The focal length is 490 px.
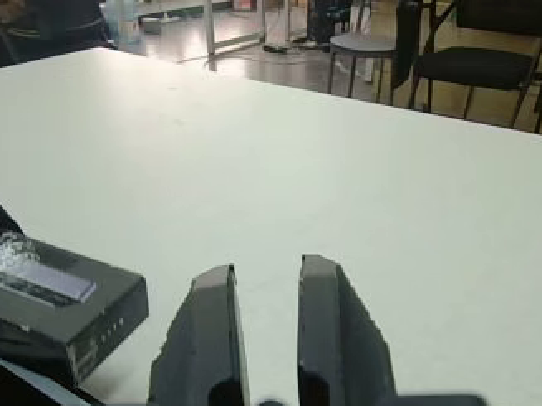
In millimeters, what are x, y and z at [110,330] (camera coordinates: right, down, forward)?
(-74, 58, 221)

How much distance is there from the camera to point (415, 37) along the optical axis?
2474 mm

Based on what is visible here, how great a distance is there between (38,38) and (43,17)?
8.7cm

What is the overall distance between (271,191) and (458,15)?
2.52 metres

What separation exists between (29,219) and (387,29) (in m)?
2.74

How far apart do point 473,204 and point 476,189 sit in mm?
33

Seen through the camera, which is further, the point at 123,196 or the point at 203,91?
the point at 203,91

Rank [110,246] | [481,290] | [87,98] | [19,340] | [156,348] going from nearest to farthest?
[19,340] → [156,348] → [481,290] → [110,246] → [87,98]

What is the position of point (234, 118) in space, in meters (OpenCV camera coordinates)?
(-0.045, -0.103, 0.646)

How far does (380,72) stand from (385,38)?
0.706 feet

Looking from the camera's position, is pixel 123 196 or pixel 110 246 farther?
pixel 123 196

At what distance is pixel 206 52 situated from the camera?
388.0cm

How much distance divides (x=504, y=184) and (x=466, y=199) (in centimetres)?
6.0

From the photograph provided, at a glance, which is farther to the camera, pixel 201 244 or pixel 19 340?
pixel 201 244

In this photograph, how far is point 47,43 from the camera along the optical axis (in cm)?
227.9

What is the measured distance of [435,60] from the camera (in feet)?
7.87

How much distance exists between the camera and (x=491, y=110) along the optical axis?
267.5 centimetres

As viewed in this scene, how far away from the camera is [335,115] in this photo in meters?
0.66

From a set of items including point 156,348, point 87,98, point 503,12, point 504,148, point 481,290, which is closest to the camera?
point 156,348

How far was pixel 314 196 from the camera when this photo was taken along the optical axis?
0.45 metres

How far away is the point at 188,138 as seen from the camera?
57.7 cm

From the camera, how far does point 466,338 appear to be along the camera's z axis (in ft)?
0.89

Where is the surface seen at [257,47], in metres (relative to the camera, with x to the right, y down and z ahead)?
(-0.102, -1.213, 4.199)
